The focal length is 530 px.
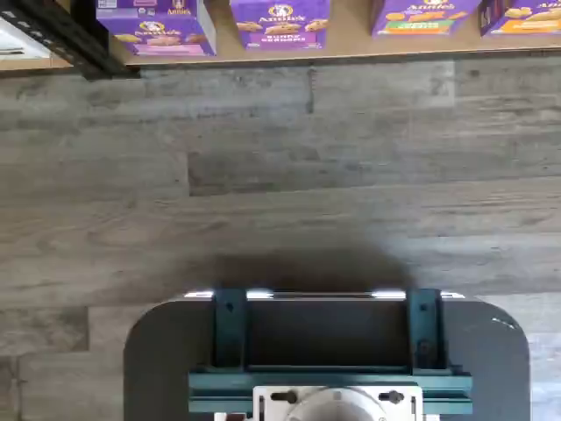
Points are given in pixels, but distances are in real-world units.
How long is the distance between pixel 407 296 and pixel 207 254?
46.8 centimetres

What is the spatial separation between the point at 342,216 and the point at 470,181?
24.4 centimetres

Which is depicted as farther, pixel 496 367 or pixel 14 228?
pixel 14 228

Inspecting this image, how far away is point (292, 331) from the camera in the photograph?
65.6cm

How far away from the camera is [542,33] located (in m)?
0.904

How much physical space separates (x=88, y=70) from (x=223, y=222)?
1.179ft

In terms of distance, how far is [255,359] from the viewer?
65.6 centimetres

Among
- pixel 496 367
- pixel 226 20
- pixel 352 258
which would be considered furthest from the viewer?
pixel 352 258

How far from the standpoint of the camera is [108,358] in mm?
995

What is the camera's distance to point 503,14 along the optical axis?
0.818 m

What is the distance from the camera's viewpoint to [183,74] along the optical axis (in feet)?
3.272

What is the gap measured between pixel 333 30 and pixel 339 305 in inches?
20.08

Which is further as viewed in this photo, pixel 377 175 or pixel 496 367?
pixel 377 175

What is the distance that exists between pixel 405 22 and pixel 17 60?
0.669 m

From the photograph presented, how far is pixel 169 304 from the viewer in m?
0.656

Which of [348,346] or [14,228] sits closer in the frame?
[348,346]

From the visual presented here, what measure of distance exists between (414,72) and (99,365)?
2.629ft

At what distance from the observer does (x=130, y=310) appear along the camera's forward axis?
0.995 m

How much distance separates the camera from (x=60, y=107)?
1.002 meters

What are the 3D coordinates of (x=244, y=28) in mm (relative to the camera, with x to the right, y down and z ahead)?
(-68, -294, 815)

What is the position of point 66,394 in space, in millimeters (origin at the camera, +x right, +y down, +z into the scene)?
(-416, 326, 998)

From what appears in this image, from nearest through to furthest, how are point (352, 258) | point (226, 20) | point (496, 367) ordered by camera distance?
point (496, 367) < point (226, 20) < point (352, 258)

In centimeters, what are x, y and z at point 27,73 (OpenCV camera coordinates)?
(-49.2, -27.7, 100.5)
